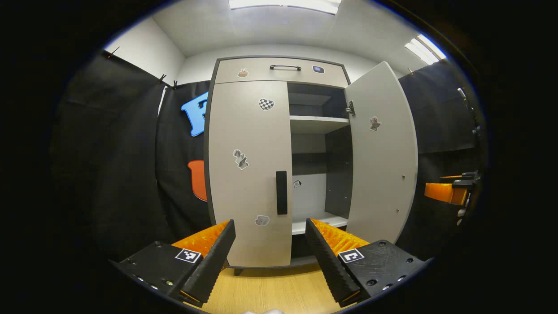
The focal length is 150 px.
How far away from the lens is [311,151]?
711 millimetres

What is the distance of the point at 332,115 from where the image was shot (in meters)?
0.595

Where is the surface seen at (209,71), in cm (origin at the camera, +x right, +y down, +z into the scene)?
(-69.5, -99.8, 109.6)

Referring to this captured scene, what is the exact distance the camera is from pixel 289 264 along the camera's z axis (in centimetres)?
41.5

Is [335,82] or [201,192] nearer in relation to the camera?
[335,82]

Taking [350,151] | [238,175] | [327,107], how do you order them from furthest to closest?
[327,107], [350,151], [238,175]

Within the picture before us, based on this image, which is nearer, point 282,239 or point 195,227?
point 282,239

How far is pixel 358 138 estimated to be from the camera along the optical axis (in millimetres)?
433

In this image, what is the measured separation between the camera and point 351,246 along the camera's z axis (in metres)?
0.078

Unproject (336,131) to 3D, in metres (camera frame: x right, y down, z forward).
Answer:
(0.253, -0.129, 0.586)

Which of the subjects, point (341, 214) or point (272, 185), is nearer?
point (272, 185)

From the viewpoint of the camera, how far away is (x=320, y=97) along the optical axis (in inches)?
22.21

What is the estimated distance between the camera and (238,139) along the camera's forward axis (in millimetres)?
395

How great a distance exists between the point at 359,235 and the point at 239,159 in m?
0.496

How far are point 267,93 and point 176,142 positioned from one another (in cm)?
70.6

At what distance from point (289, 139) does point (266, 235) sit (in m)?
0.354

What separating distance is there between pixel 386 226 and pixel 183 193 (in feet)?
3.327

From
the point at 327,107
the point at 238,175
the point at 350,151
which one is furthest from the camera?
the point at 327,107

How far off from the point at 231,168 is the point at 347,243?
1.186 ft

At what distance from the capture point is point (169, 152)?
0.723 meters

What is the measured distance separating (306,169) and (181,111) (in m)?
0.909

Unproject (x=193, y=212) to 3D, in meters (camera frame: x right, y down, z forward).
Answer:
(-0.549, 0.402, 0.738)

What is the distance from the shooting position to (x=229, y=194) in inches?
15.19
